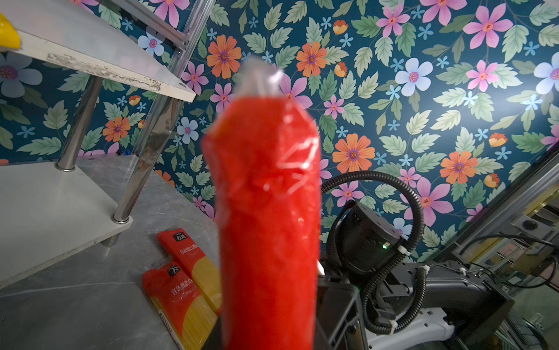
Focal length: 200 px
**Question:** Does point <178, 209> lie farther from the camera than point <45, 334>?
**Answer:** Yep.

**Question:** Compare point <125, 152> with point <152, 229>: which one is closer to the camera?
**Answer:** Point <152, 229>.

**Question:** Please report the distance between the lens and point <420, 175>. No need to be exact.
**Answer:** Approximately 22 inches.

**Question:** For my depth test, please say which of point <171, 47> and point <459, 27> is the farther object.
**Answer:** Point <171, 47>.

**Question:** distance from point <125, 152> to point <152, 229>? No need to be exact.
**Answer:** Approximately 14 inches.

